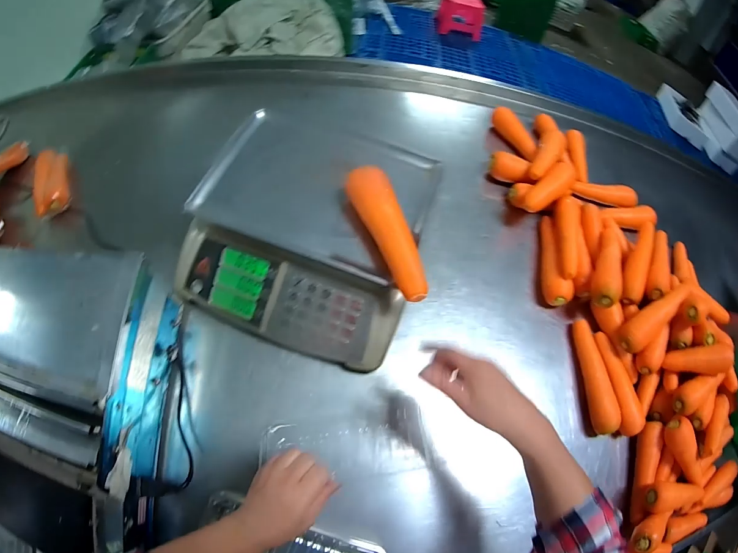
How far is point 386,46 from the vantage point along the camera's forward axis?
6.360 ft

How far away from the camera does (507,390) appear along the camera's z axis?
0.333m

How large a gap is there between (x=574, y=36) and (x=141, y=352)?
323.2cm

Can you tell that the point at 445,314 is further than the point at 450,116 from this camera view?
No

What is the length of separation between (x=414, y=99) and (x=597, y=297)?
0.590m

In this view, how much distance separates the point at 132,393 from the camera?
0.360m

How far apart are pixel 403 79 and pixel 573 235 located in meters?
0.537

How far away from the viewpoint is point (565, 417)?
0.521 meters

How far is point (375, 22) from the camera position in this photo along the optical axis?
202.0cm

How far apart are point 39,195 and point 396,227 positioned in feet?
2.306

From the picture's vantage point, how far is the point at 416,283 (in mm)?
440

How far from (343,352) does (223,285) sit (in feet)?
0.646

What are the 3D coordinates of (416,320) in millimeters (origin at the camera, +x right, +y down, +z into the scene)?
(73, 67, 571)

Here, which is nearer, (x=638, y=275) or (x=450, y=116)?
(x=638, y=275)

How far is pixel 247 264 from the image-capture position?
1.679 ft

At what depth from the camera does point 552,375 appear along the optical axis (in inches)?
21.52

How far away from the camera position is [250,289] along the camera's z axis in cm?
51.4

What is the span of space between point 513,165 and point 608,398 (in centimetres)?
45.6

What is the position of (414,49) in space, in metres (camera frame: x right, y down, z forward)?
(0.303, -1.370, 1.971)

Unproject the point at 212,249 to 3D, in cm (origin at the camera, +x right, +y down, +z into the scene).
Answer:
(-22.5, -4.1, 51.1)
